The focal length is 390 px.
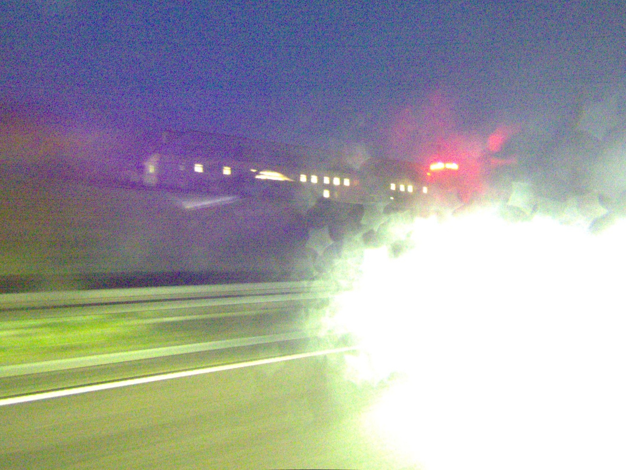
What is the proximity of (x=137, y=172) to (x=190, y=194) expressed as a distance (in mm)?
856

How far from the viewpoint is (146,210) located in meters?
6.06

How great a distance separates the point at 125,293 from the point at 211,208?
2.08 meters

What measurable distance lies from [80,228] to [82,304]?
3.58 feet

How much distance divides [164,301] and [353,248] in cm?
415

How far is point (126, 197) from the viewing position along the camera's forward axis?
593 cm

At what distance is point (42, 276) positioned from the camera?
5427 mm

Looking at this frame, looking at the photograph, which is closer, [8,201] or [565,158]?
[8,201]

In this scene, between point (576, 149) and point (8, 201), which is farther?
point (576, 149)

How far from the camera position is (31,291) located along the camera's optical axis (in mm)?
4648

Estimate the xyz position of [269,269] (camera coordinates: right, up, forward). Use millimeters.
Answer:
(-819, -619, 7189)

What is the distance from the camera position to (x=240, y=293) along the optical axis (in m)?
6.06

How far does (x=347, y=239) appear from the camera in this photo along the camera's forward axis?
318 inches

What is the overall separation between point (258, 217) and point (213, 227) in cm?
85

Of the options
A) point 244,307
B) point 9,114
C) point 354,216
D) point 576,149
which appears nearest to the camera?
point 9,114

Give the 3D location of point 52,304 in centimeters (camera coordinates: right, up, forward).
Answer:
(-314, -80, 466)

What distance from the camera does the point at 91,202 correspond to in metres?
5.70

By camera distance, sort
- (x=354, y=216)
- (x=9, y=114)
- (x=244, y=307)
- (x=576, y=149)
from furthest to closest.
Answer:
(x=576, y=149)
(x=354, y=216)
(x=244, y=307)
(x=9, y=114)

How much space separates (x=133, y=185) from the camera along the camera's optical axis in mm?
5967

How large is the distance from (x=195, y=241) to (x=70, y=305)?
2128 millimetres

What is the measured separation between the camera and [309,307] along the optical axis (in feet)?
24.1

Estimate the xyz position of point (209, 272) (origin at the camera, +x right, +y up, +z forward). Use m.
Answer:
(-1.77, -0.62, 6.62)

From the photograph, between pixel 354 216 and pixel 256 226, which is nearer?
pixel 256 226
